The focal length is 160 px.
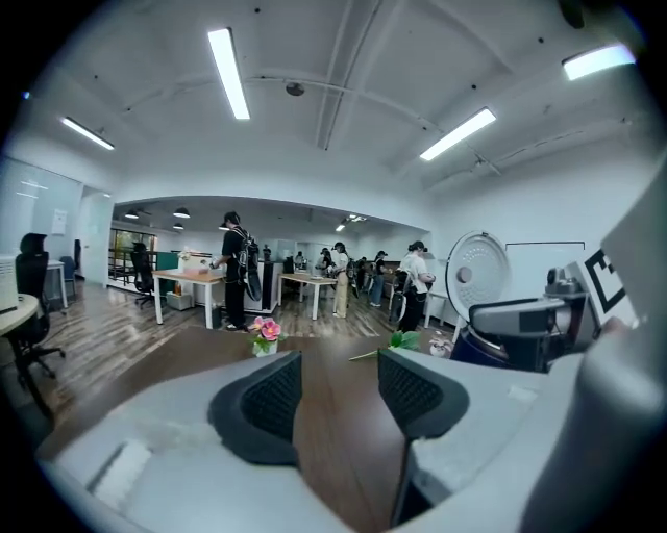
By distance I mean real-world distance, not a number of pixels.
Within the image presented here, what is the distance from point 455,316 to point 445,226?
194.8 centimetres

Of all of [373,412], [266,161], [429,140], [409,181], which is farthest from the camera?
[409,181]

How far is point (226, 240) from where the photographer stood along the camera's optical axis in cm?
177.3

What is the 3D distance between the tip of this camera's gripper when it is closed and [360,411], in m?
0.336

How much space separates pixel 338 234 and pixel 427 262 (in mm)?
3072

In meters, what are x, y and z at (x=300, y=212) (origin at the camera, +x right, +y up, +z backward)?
(-1.297, 2.026, -4.967)

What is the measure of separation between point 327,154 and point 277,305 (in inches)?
130.75

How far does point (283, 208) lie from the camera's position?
189.19 inches

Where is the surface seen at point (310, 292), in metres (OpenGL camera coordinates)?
(-0.887, -0.563, -4.658)

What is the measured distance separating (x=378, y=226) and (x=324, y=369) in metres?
5.414

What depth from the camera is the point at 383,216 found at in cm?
298.4

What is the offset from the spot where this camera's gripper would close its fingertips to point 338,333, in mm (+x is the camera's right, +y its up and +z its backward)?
(-30, -892, -2260)

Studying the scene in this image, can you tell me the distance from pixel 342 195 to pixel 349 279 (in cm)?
165.5

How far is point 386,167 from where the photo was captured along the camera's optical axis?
2899mm

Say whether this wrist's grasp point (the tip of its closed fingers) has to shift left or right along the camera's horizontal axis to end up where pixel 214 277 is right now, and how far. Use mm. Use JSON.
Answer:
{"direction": "left", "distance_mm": 1640}

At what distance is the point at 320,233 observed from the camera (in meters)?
5.221

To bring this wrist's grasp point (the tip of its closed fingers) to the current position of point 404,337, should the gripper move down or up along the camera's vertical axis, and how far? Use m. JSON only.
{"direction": "down", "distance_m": 0.206}

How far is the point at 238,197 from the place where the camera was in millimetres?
2367

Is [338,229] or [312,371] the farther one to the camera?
[338,229]

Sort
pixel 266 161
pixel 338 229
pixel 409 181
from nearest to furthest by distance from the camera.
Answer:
pixel 266 161 → pixel 409 181 → pixel 338 229

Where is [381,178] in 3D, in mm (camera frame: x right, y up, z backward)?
(877, 1972, -2909)

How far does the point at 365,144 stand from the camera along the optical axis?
242.3 centimetres

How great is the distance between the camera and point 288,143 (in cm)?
239.1

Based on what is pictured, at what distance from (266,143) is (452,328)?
17.151ft

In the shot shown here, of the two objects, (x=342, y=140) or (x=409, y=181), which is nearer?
(x=342, y=140)

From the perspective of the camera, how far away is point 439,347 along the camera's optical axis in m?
0.538

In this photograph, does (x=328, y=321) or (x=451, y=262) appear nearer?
(x=451, y=262)
